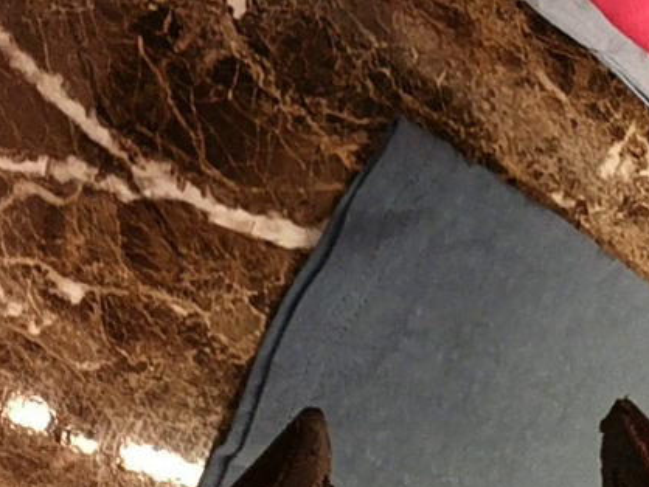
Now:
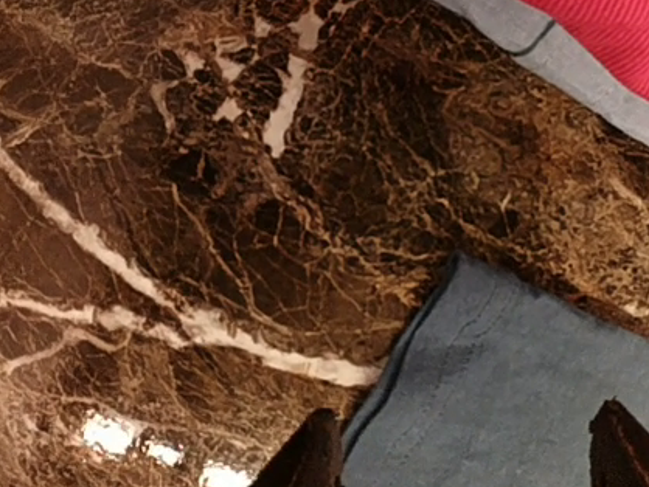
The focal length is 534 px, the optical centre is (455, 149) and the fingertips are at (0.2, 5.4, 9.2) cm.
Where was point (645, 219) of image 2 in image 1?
[568, 113]
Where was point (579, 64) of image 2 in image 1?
out of view
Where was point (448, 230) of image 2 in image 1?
[388, 98]
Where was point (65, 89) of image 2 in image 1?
out of view
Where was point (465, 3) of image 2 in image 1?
out of view
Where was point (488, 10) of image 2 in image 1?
out of view
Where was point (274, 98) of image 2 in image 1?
out of view
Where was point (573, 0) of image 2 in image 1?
out of view
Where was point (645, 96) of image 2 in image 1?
out of view
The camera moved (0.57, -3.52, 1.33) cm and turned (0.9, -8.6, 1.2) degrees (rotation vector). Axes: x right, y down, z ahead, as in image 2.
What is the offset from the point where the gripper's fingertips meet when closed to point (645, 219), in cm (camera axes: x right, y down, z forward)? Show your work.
In image 1: (568, 113)
Lens distortion: small
Without the rotation = (568, 113) rotated by (-0.9, 8.6, -1.2) degrees = (654, 117)
Parallax in y = 117 - 219 = -102 px
Pixels from centre = 117 - 149 = -32 px
Depth = (focal length * move down - pixels from centre * move ahead) / parallax = (534 * (-3.52) - (-32) * 1.33) / (-102) = (-1879.68 - (-42.56)) / (-102) = -1837.12 / (-102) = 18.0 cm
Right of the camera ≈ 6.7 cm
Down from the camera ≈ 2.5 cm
Offset = (right, down, depth) - fingertips = (6.7, 2.5, 18.0) - (0.2, 5.4, 9.2) = (6.5, -2.9, 8.8) cm
Between the fingers? no
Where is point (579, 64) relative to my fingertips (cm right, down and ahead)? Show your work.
In image 1: out of view, so can't triangulate
Estimated depth ≈ 13.1 cm
Right of the camera = (x - centre x) * depth / focal length = (579 - 455) * 13.1 / 534 = 3.0 cm
Down from the camera = (y - centre y) * depth / focal length = (64 - 149) * 13.1 / 534 = -2.1 cm
Offset = (right, down, depth) - fingertips = (3.0, -2.1, 13.1) - (0.2, 5.4, 9.2) = (2.8, -7.5, 3.9) cm
Between the fingers? no
